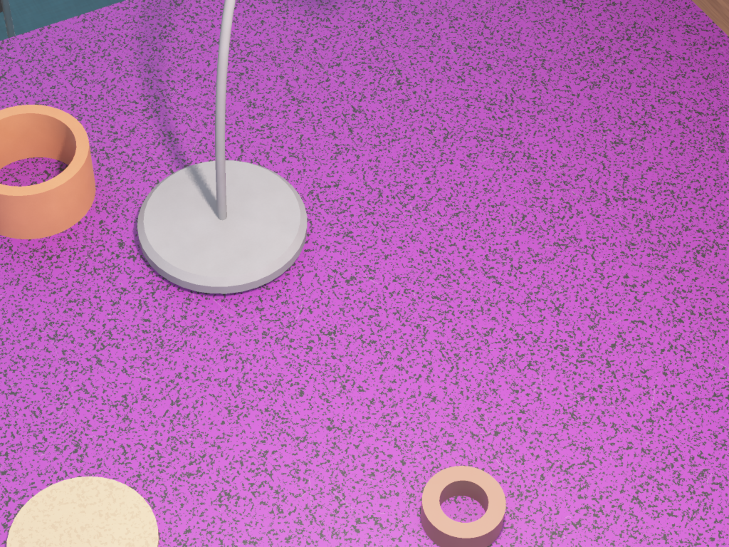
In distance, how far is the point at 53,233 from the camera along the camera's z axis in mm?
1186

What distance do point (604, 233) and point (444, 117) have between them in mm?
169

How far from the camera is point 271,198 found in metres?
1.193

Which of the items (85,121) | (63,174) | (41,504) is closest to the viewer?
(41,504)

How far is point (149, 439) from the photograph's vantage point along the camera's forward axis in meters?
1.073

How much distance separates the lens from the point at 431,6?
1365 millimetres

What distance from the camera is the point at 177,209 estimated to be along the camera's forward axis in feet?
3.882

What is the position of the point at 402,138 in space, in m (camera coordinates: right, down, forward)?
(0.030, -0.108, 1.262)

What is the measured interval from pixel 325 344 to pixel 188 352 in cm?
9.8

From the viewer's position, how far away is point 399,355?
3.687 feet

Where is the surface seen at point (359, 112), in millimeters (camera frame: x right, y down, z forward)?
(-4, -130, 1280)

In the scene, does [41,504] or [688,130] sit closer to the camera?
[41,504]

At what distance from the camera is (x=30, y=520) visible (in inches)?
40.38

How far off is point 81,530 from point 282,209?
0.296 meters

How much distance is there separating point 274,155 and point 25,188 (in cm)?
20.2

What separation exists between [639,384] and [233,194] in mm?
333

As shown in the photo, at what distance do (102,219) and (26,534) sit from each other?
0.277 metres

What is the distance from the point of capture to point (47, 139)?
4.008ft

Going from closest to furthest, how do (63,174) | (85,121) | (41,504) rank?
(41,504) → (63,174) → (85,121)

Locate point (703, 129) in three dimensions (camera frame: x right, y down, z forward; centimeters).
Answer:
(27.3, -11.6, 127.7)

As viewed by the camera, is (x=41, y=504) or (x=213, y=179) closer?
(x=41, y=504)

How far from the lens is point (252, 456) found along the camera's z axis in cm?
106.6

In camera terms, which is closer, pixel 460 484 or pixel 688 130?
pixel 460 484
